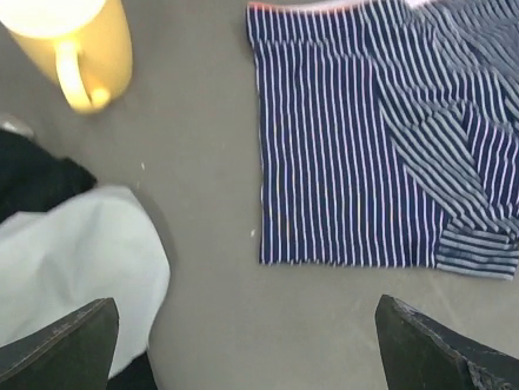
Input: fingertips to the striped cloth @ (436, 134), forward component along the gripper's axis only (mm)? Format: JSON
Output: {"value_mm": 235}
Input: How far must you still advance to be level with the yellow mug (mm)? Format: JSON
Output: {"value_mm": 224}
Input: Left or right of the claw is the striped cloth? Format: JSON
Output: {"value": "right"}
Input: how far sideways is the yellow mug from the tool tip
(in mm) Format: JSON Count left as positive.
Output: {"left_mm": 119}
